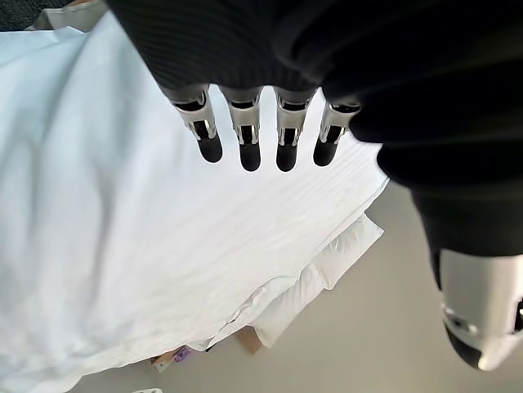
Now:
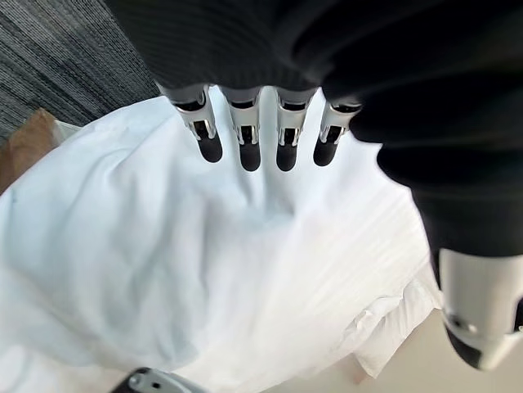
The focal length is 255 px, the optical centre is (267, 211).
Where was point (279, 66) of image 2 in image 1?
on the gripper
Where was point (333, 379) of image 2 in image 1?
[231, 350]
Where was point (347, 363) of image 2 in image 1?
[246, 336]
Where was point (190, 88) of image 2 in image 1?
on the gripper
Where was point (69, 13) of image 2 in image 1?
out of view
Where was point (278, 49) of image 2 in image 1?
on the gripper
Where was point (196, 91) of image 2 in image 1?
on the gripper
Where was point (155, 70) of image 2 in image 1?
on the gripper
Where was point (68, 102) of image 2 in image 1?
out of view
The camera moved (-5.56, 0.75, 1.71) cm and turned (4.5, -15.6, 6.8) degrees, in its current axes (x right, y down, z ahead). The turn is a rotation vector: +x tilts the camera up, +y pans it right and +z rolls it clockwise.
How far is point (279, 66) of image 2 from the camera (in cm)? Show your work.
Match in image 1: it moves with the camera, so can't triangulate
Estimated depth ≈ 6.8 cm
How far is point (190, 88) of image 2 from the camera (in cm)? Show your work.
Match in image 1: it moves with the camera, so can't triangulate
Estimated depth ≈ 9.4 cm
